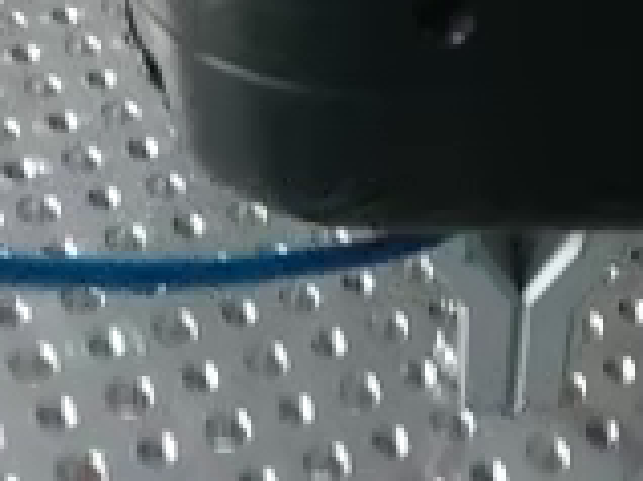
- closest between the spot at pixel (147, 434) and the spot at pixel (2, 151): the spot at pixel (147, 434)
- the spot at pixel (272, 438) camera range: 23 centimeters
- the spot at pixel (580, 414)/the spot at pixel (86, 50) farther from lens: the spot at pixel (86, 50)
